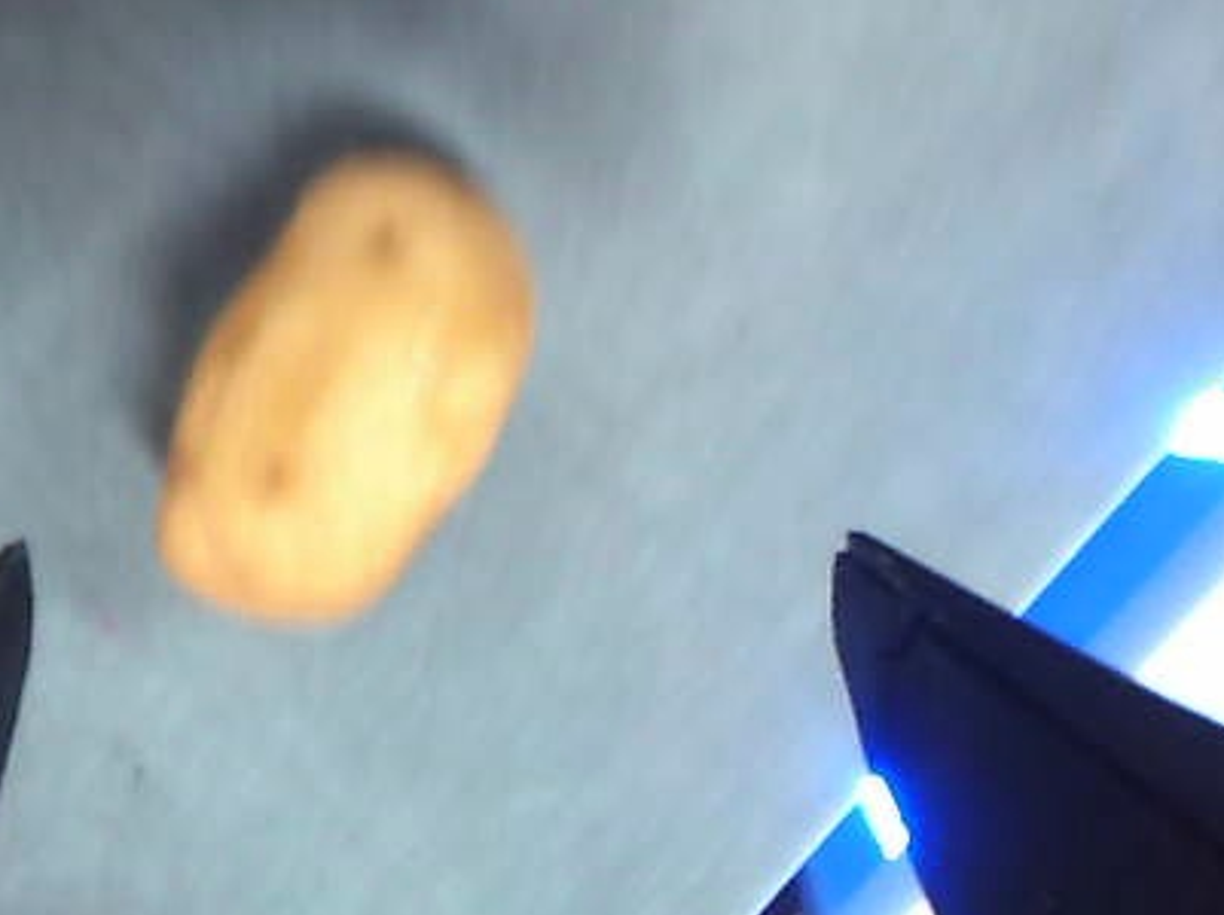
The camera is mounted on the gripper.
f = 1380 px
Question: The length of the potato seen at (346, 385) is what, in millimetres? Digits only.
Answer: 92

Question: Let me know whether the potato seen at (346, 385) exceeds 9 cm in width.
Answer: No.

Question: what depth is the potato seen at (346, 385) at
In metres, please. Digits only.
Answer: 0.245

